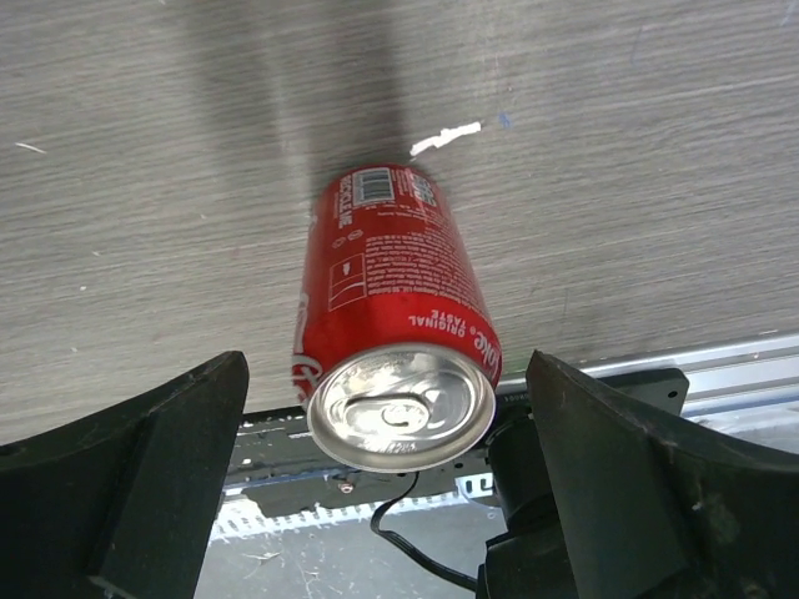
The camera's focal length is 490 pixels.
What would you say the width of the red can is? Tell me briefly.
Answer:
Approximately 60 millimeters.
